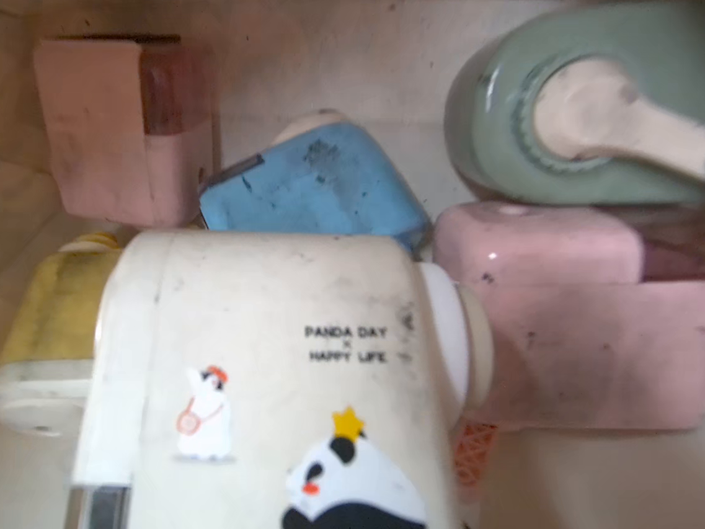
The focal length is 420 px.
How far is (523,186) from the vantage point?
15.7 cm

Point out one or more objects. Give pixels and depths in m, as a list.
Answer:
- white panda sharpener [278, 410]: 0.071 m

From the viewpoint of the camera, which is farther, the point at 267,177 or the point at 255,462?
the point at 267,177

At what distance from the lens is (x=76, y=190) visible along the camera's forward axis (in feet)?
0.588

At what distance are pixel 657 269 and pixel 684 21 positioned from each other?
68 millimetres

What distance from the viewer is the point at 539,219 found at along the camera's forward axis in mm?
155

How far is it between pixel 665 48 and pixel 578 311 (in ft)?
0.251

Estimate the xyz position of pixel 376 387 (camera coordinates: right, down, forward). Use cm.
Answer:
(0.3, 2.0, 7.7)

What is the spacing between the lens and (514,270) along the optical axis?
0.148 m

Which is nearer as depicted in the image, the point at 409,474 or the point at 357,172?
the point at 409,474

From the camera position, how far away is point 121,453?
0.204 feet

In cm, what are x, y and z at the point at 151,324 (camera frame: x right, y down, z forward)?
(-3.8, 1.0, 7.2)

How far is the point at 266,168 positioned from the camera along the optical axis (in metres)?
0.163

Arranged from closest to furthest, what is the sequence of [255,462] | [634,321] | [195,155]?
[255,462]
[634,321]
[195,155]

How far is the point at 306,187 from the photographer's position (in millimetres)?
163

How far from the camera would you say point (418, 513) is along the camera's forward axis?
0.225 ft

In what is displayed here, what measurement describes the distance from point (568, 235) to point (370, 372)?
0.324 feet
